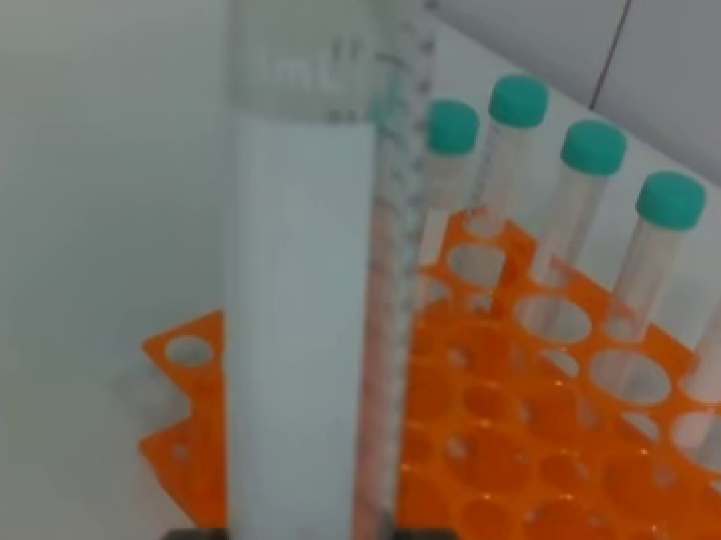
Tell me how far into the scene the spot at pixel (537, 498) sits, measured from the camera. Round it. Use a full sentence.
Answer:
The spot at pixel (537, 498) is at a depth of 39 cm.
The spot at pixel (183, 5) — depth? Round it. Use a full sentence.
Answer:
From where the picture was taken, the spot at pixel (183, 5) is about 74 cm away.
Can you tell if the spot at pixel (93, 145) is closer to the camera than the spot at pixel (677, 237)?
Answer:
No.
